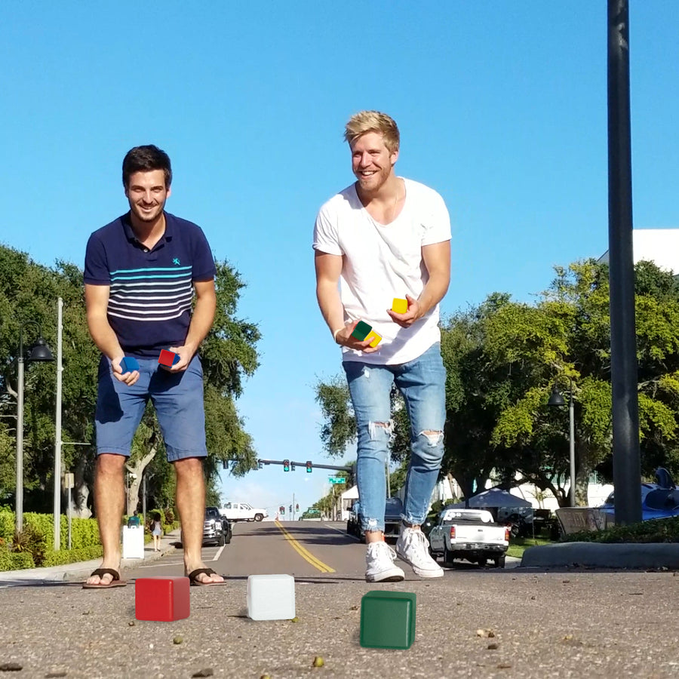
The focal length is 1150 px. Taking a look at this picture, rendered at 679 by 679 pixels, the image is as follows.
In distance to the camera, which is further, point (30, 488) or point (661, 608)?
point (30, 488)

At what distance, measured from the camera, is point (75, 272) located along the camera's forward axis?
50062 mm

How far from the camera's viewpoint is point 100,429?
247 inches

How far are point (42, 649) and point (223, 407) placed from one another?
47.1 metres

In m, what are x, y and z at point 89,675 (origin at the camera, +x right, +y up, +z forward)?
(-0.71, -0.95, 3.25)

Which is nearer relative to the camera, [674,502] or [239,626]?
[239,626]

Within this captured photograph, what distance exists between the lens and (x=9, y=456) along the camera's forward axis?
4394 cm

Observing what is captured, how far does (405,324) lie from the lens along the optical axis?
583 centimetres

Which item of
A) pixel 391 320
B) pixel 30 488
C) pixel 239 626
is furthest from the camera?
pixel 30 488

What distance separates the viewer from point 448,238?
6164 millimetres

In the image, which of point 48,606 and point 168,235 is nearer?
point 48,606

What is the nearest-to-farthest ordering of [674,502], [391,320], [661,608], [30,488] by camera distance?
[661,608] < [391,320] < [674,502] < [30,488]

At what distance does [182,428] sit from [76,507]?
5272cm

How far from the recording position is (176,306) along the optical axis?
20.9 feet

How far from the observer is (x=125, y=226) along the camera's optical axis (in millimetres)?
6383

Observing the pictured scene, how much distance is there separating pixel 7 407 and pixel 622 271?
35220 millimetres

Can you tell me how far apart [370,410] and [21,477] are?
26.0 meters

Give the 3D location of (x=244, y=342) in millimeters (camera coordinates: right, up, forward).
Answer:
(-4191, -116, 50469)

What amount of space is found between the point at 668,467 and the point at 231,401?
799 inches

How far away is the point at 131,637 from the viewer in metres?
3.87

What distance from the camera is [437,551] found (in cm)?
3434

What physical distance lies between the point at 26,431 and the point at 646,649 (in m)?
44.5

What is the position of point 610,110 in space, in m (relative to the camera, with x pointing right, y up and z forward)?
(3.61, 3.05, 15.30)
